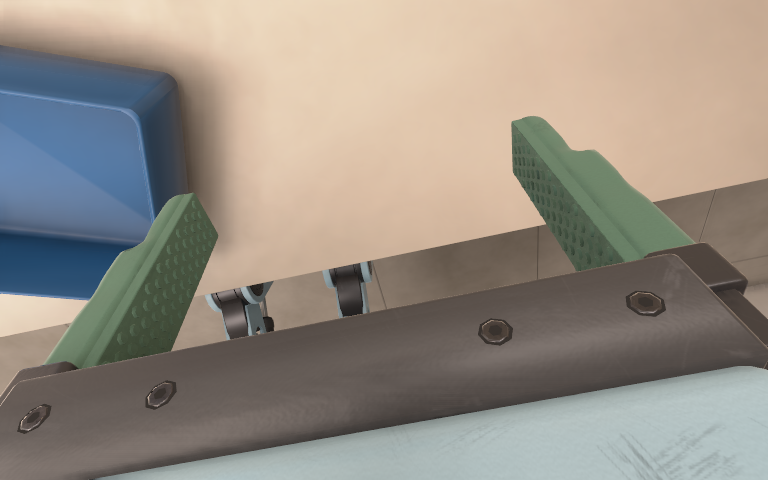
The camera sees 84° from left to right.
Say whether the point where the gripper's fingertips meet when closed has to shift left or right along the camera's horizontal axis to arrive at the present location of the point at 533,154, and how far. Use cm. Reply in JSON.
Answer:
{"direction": "right", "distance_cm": 5.4}

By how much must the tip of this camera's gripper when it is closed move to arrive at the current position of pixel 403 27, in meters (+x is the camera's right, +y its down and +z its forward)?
(0.025, -0.140, 0.170)

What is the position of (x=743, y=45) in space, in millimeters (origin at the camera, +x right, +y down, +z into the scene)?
(294, -159, 347)

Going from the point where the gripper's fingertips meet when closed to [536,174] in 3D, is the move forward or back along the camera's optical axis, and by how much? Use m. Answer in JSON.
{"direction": "back", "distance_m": 0.028}

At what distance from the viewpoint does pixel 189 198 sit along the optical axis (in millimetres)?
145

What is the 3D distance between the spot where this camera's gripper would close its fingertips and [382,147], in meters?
0.237

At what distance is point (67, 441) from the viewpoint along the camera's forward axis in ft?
0.199

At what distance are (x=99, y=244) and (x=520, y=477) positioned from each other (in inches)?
18.45

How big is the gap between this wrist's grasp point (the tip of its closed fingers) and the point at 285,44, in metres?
0.224

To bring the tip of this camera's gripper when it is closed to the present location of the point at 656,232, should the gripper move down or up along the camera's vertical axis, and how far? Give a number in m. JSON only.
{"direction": "down", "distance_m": 0.019}

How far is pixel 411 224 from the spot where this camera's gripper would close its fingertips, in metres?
0.286

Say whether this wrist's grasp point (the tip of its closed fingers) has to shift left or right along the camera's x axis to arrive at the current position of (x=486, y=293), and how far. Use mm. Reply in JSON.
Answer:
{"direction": "right", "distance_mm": 26}

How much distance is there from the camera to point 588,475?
4.3 cm

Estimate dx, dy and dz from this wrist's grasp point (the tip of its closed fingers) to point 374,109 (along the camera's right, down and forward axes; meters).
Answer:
(0.002, -0.090, 0.207)

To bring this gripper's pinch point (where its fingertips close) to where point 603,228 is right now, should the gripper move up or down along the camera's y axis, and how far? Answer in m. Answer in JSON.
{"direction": "down", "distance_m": 0.018}

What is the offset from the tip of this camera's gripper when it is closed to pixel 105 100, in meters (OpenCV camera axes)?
(-0.166, -0.067, 0.117)

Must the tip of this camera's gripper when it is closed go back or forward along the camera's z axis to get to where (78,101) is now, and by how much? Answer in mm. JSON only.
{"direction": "forward", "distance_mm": 111}

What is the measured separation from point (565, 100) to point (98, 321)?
14.70 inches

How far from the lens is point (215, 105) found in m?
0.347

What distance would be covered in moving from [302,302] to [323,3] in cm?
127.6
